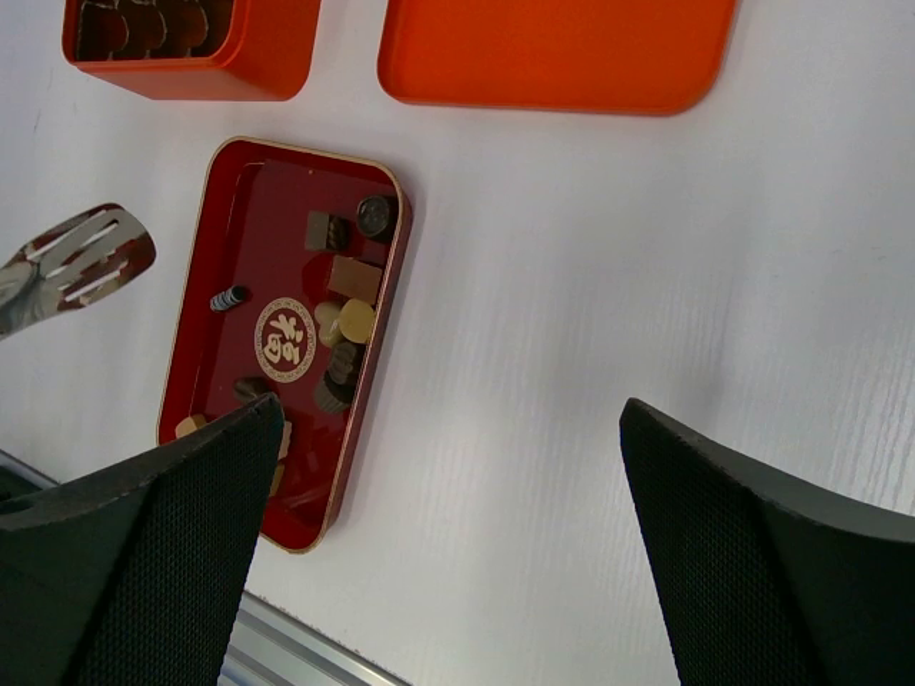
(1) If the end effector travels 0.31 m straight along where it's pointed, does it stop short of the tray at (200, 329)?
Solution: No
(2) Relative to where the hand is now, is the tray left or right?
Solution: Left
